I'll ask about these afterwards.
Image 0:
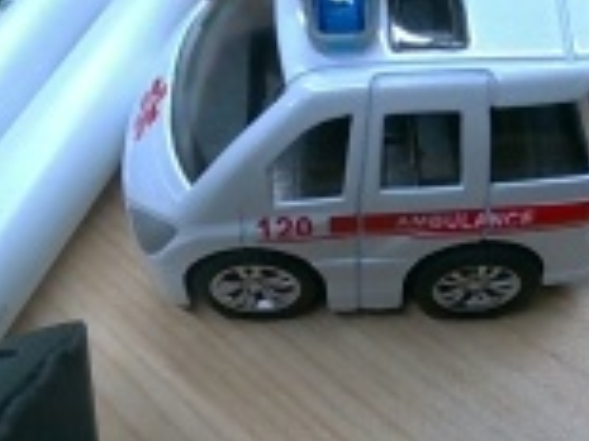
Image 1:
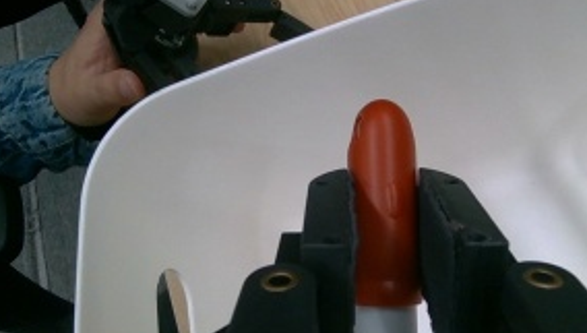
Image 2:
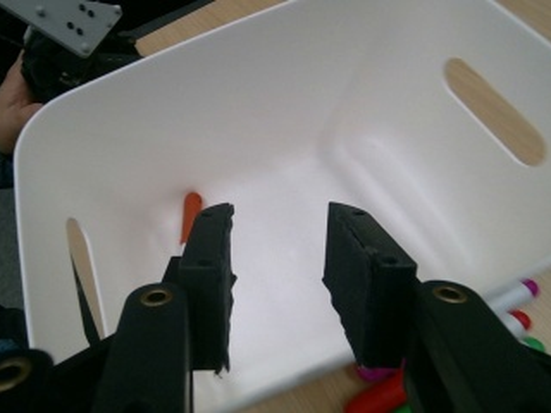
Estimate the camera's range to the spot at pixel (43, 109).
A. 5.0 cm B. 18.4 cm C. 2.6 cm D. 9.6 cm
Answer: B
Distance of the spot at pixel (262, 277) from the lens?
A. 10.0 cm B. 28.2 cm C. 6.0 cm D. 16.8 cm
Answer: B
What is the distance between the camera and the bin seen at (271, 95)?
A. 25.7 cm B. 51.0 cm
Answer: A
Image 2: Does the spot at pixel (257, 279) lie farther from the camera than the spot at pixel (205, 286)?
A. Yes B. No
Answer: A
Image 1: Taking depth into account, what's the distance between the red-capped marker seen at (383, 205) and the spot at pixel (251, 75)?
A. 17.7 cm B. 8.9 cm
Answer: B
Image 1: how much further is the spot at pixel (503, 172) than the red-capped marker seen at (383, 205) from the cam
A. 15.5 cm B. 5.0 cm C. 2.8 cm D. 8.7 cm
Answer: A
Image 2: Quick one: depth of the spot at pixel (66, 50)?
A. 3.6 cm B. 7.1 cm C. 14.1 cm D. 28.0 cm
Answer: D
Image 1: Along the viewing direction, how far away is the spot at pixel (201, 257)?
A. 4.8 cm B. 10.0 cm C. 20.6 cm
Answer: C
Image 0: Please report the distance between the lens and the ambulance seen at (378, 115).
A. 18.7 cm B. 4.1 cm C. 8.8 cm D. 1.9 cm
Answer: C
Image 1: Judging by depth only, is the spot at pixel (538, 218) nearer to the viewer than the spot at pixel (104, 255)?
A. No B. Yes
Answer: A
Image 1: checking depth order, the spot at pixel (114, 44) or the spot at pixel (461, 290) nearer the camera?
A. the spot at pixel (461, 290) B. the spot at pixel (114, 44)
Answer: A
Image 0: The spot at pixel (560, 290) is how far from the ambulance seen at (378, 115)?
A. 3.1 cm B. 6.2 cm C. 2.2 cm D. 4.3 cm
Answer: D
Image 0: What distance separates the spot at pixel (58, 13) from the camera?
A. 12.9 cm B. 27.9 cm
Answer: A
